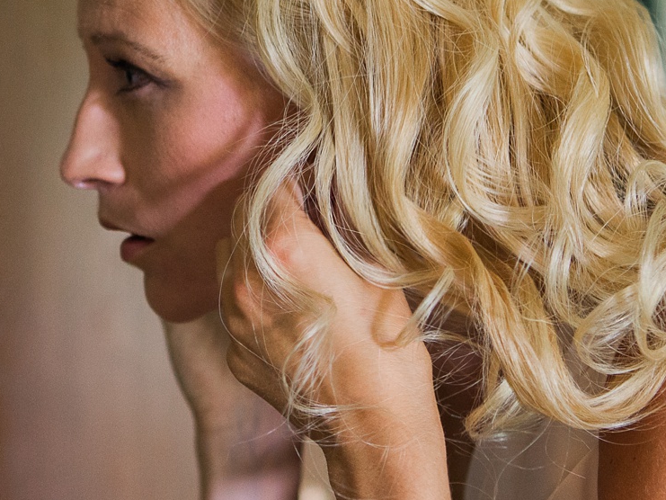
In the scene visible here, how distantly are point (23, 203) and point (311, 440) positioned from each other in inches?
24.4

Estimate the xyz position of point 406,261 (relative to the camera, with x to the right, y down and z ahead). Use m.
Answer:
(0.05, 0.01, 1.06)

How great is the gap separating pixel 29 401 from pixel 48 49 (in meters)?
0.35

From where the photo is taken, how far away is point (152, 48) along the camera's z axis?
1095mm

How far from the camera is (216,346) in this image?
1332 millimetres

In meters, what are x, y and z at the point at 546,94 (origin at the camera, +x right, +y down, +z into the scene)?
(0.16, -0.11, 1.11)

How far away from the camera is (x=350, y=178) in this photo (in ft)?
3.48

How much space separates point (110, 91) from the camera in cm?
114

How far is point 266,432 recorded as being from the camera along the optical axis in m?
1.32

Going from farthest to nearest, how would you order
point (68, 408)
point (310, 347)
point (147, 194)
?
point (68, 408) → point (147, 194) → point (310, 347)

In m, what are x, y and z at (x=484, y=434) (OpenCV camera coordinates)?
(0.11, 0.13, 1.06)

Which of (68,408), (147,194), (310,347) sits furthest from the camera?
(68,408)

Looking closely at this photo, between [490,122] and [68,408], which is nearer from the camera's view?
[490,122]

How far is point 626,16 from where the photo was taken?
1158mm

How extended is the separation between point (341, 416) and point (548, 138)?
28cm

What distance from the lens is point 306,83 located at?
3.54 feet

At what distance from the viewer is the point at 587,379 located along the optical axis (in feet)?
3.34

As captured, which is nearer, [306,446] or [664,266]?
[664,266]

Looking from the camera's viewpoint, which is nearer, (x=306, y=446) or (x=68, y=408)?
(x=306, y=446)

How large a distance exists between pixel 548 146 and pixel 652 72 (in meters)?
0.10

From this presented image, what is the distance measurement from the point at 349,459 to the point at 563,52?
0.36m

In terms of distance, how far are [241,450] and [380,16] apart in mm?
440

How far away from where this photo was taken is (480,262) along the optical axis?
104 centimetres
